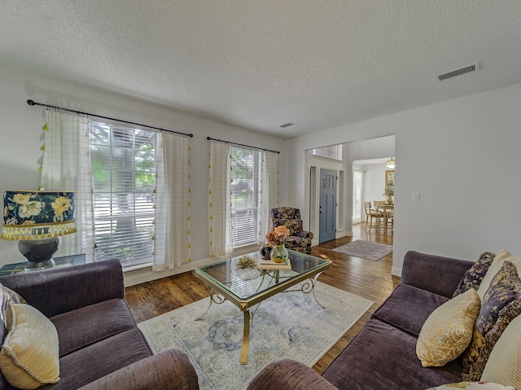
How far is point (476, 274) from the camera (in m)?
1.41
